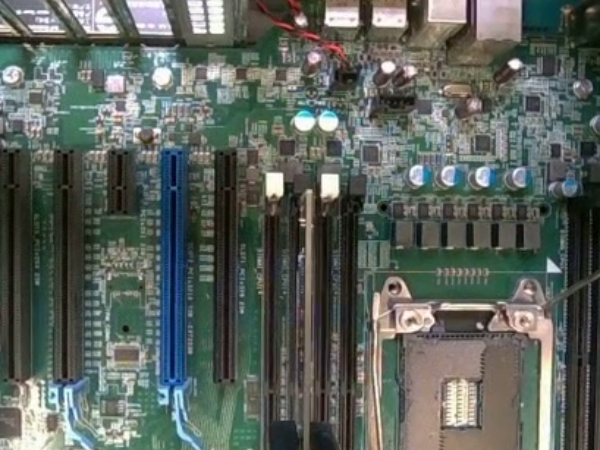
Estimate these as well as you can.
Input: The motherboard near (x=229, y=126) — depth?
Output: around 23.0 centimeters
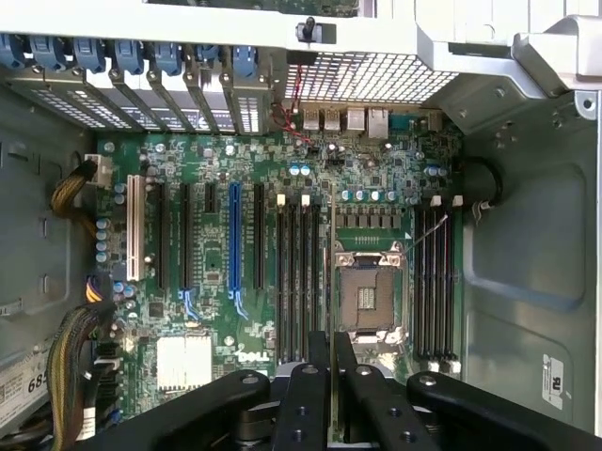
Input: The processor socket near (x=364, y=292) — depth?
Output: around 32.9 centimeters
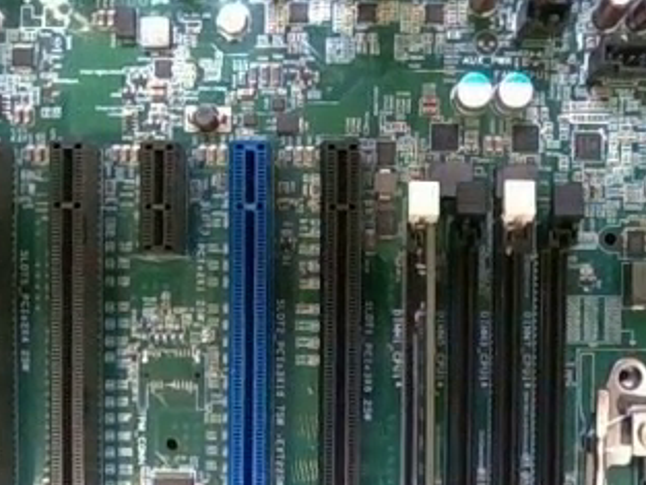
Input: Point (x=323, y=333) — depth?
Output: around 18.7 centimeters
